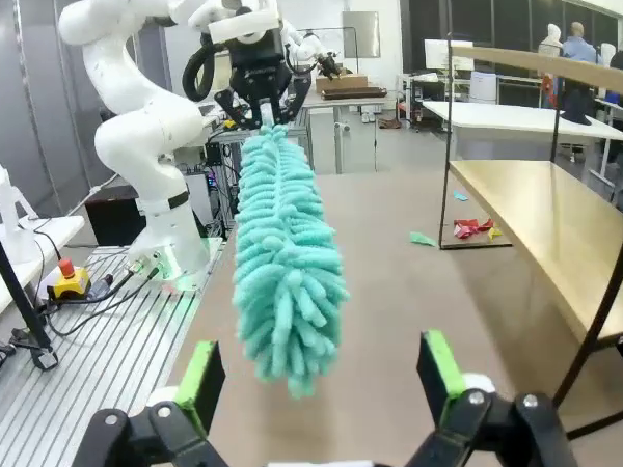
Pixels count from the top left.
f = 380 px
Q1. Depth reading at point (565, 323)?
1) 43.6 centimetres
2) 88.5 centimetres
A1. 1)

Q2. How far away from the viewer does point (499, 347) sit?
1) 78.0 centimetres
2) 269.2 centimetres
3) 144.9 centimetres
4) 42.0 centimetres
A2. 4)

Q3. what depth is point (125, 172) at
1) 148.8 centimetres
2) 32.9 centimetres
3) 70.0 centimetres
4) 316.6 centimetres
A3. 3)

